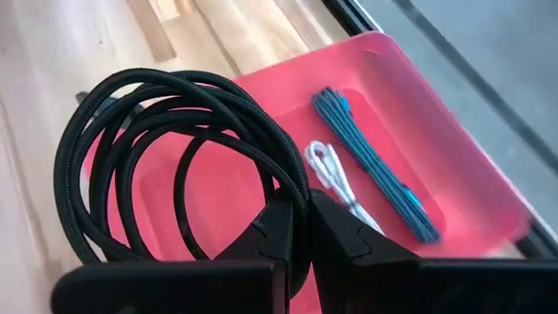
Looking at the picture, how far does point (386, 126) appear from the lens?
0.28 m

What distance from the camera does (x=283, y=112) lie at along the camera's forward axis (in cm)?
27.8

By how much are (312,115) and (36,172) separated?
0.823 ft

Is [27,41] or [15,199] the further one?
[27,41]

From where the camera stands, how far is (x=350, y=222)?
7.6 centimetres

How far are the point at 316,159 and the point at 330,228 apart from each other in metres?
0.17

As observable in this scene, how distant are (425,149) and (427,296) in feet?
0.86

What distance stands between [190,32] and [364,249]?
311 millimetres

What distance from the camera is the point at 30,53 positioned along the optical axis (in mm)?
283

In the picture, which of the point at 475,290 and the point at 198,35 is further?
the point at 198,35

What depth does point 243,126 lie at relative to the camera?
0.343 ft

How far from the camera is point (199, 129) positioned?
11.0cm

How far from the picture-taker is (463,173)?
237 millimetres

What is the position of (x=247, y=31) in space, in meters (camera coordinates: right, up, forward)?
(-0.033, 0.137, 0.314)

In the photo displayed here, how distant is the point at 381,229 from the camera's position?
23.0cm

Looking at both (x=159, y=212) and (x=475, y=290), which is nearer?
(x=475, y=290)

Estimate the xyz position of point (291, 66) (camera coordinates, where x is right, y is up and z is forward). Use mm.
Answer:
(12, 71, 229)
